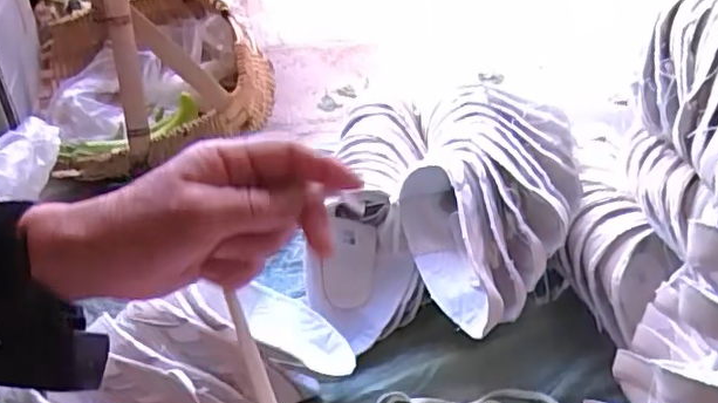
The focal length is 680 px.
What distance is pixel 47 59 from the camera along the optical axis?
48.37 inches

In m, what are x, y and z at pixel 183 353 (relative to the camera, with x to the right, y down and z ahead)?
(-0.200, 0.173, 0.760)

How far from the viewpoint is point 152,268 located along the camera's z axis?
1.082 feet

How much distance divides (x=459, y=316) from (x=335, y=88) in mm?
658

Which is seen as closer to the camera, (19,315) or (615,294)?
(19,315)

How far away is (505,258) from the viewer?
0.816 metres

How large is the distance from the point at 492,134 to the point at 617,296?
275 millimetres

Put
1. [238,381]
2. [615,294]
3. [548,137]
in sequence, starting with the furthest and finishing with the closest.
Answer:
[548,137] > [615,294] > [238,381]

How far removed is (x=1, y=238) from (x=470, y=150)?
66.3cm

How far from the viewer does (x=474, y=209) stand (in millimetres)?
823

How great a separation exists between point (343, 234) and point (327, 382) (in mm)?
212

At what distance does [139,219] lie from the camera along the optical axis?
0.312m

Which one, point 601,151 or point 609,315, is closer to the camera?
point 609,315

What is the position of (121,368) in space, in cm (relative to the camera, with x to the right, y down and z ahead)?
(-25.7, 18.1, 72.1)

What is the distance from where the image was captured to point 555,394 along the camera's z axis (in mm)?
886

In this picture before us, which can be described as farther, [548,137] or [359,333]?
[548,137]

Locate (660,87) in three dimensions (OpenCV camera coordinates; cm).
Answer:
(35.9, -13.6, 82.0)

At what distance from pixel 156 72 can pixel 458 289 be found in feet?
2.227

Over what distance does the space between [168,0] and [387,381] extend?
31.04 inches

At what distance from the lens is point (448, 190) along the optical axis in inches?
36.83

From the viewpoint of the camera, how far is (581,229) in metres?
0.958

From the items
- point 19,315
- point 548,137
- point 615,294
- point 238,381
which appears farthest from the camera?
point 548,137

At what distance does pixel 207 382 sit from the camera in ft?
2.469
